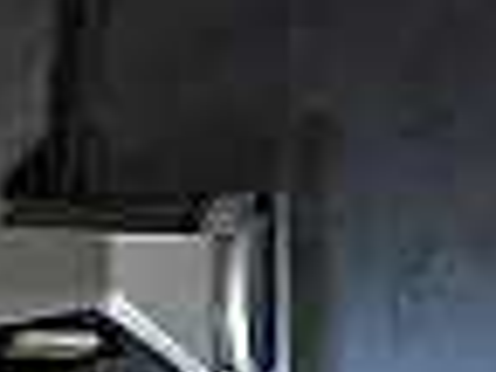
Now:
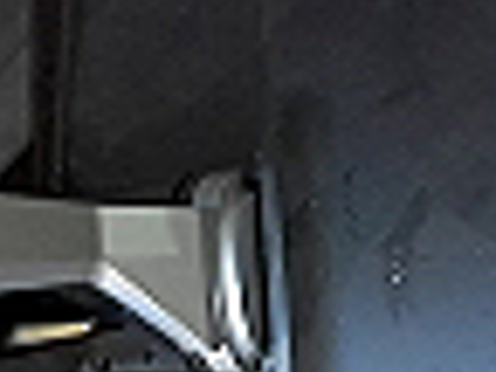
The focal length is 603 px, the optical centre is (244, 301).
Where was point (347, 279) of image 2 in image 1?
[354, 308]
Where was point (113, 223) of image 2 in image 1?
[124, 251]
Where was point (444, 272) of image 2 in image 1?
[451, 310]
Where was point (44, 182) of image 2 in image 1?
[57, 184]
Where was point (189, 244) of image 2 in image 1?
[198, 271]
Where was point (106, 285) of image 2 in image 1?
[114, 313]
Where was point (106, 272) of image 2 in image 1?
[114, 299]
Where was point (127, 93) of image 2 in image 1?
[146, 98]
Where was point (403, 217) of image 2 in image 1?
[414, 251]
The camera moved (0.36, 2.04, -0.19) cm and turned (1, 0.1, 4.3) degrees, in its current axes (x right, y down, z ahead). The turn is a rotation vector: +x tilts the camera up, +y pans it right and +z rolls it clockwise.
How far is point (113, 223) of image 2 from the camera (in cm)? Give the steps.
Same point in image 1: (124, 251)
Lens distortion: small
Corrected for the turn = (124, 251) rotated by (-1, -0.1, -4.3) degrees = (120, 271)
Shift in y = 271 - 223 = 48 px
Pixels from centre = 271 - 301 = -30 px
Depth = (focal length * move down - pixels from centre * move ahead) / shift = (603 * 2.04 - (-30) * (-0.19)) / 48 = (1230.12 - 5.7) / 48 = 1224.42 / 48 = 25.5 cm
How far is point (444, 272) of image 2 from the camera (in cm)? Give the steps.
Same point in image 1: (451, 310)
Lens distortion: small
Corrected for the turn = (451, 310) rotated by (-1, -0.1, -4.3) degrees = (450, 305)
Shift in y = 305 - 272 = 33 px
Pixels from centre = 305 - 301 = 4 px
Depth = (focal length * move down - pixels from centre * move ahead) / shift = (603 * 2.04 - 4 * (-0.19)) / 33 = (1230.12 - (-0.76)) / 33 = 1230.88 / 33 = 37.3 cm
